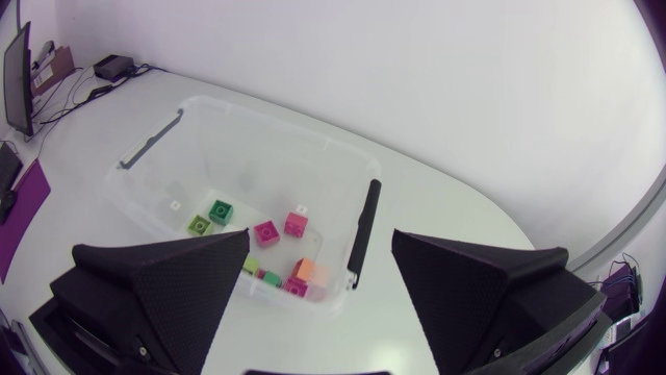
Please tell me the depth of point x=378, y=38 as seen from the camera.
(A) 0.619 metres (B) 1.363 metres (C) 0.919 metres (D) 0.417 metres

(D)

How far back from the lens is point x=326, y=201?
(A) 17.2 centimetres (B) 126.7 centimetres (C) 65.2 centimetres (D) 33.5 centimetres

(D)

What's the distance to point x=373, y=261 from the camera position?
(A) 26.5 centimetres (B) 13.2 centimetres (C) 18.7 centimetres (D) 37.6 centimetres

(D)

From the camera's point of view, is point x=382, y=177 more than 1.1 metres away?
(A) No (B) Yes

(A)

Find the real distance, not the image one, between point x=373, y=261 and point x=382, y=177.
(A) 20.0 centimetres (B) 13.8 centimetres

(A)

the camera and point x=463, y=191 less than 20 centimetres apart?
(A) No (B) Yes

(A)

